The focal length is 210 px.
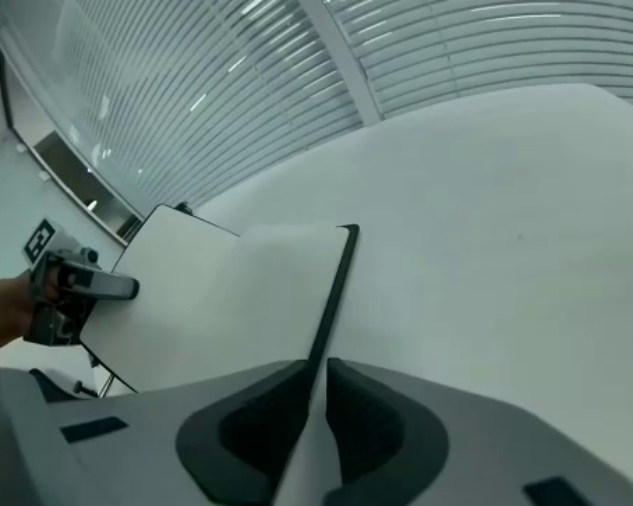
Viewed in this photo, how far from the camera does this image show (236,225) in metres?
0.350

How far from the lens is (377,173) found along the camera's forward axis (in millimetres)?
242

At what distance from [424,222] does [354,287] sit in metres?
0.081

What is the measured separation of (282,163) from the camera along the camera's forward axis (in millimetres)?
446

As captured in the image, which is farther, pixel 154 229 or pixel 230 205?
pixel 230 205

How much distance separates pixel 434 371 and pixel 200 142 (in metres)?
0.673

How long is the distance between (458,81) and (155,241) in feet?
1.767

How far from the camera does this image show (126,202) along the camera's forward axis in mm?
786

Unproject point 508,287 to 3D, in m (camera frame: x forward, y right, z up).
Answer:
(0.105, 0.121, -0.022)

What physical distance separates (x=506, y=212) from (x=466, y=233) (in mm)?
41

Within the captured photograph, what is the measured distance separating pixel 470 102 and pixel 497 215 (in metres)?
0.265

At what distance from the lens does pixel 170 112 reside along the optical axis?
17.73 inches

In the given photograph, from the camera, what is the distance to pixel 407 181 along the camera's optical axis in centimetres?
20.7

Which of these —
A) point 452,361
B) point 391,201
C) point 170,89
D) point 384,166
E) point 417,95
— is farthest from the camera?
point 170,89

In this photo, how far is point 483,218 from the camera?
0.141 meters

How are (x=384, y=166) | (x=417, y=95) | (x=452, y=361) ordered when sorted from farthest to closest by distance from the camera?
(x=417, y=95), (x=384, y=166), (x=452, y=361)

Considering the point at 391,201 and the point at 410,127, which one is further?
the point at 410,127

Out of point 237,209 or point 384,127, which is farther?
point 237,209

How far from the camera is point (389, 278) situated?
15.0cm

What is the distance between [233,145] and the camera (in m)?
0.489

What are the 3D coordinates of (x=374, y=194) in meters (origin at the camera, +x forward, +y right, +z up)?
(0.220, 0.063, 0.064)

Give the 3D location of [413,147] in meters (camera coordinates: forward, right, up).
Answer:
(0.243, 0.126, 0.138)

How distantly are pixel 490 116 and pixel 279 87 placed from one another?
1.263 feet
